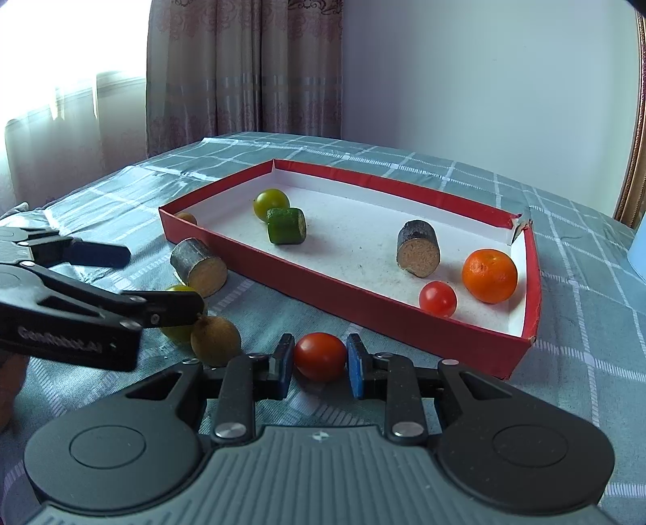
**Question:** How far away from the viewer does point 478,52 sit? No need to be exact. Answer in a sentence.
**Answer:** The range from the camera to point 478,52 is 76 cm.

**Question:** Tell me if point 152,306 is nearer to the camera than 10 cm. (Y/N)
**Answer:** N

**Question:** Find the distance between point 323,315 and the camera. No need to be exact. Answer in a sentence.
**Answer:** From the lens, point 323,315 is about 20 cm away.

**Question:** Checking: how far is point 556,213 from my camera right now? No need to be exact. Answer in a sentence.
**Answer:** The camera's distance to point 556,213 comes out to 38 cm.

